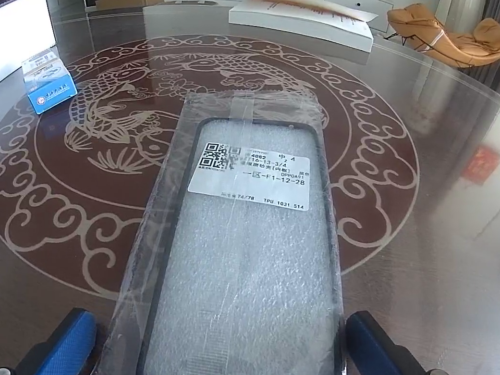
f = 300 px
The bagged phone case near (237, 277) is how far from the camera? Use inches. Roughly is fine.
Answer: 5 inches.
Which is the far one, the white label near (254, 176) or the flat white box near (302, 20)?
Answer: The flat white box.
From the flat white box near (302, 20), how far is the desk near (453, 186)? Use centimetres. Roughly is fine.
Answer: 30 centimetres.
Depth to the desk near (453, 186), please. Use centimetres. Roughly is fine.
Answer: 17 centimetres.
